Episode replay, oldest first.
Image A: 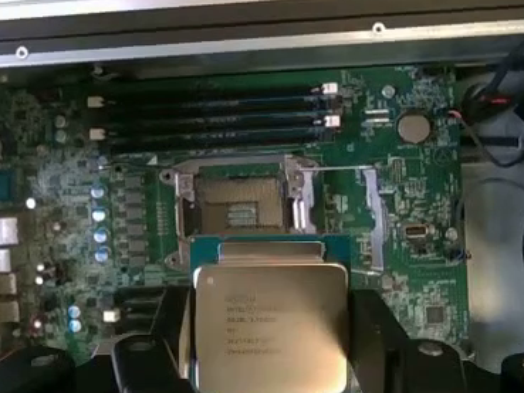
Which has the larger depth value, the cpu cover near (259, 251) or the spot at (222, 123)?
spot at (222, 123)

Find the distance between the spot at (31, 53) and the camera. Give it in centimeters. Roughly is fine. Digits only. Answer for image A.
20

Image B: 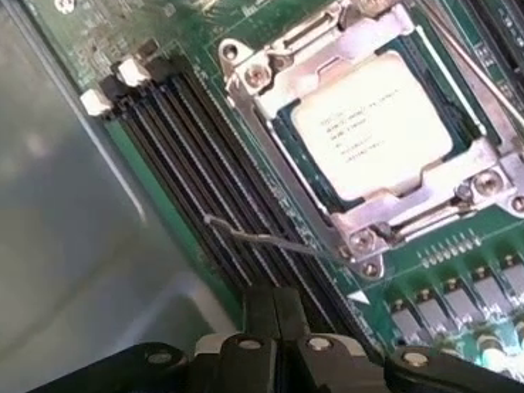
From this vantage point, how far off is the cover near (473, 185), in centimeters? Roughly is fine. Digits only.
19

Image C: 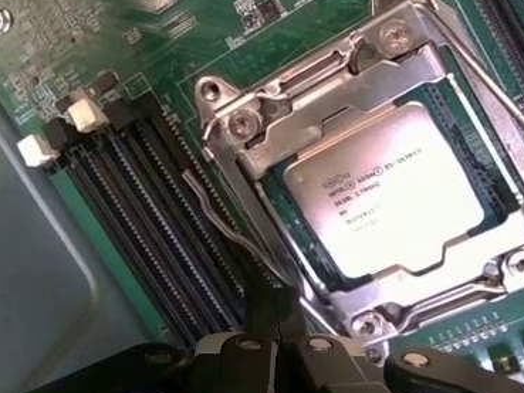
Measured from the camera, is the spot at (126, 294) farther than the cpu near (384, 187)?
yep

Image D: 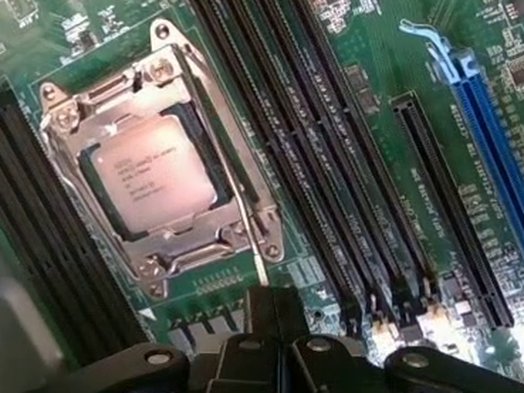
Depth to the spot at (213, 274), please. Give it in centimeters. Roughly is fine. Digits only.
23

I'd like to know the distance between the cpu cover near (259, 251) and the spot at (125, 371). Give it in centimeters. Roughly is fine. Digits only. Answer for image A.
6

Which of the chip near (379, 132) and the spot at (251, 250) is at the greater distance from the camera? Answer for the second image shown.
spot at (251, 250)

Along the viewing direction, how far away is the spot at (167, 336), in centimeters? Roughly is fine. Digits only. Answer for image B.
21

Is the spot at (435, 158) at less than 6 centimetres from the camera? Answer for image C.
nope

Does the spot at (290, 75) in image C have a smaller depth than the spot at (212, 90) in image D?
yep

